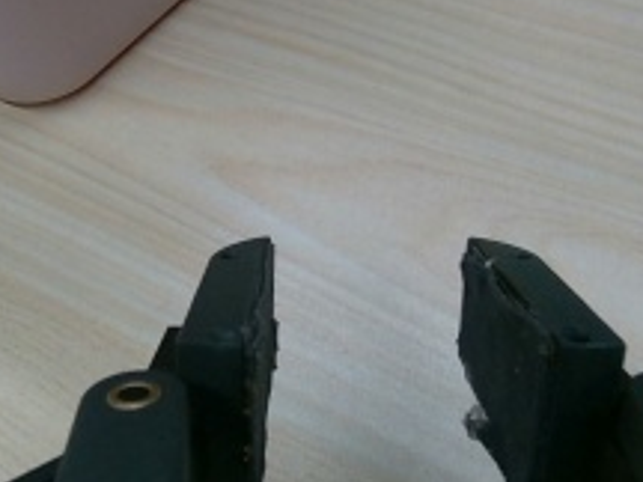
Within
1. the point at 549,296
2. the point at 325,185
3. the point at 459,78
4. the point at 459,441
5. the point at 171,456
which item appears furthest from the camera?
the point at 459,78

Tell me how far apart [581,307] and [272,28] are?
15.6 centimetres

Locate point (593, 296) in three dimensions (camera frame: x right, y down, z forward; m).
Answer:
(0.065, 0.013, 0.155)

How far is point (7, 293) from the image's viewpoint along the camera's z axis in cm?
15.5

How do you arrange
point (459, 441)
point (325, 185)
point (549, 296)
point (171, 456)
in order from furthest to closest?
point (325, 185) > point (459, 441) > point (549, 296) > point (171, 456)

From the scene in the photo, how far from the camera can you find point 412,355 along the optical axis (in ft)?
0.482

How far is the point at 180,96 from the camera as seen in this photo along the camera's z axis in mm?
191

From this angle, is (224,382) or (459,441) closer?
(224,382)

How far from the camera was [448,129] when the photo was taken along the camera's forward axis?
18.4 cm

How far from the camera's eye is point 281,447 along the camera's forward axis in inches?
5.32

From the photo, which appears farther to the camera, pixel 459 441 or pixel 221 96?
pixel 221 96

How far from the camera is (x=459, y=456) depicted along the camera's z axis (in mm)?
135

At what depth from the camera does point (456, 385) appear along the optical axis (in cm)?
14.3

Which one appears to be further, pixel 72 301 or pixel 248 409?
pixel 72 301

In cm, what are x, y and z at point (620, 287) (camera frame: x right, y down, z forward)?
(7.2, 1.1, 15.7)

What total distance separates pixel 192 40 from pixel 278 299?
97 millimetres

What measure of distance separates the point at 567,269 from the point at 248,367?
0.358ft

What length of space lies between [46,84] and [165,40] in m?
0.042

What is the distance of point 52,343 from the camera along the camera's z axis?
5.82 inches

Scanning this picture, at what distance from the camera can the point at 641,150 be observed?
0.180 metres

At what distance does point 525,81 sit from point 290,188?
0.080 meters

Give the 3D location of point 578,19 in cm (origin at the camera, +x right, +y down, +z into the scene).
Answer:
(8.3, -7.1, 20.9)

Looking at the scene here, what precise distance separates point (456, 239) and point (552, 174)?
35 mm
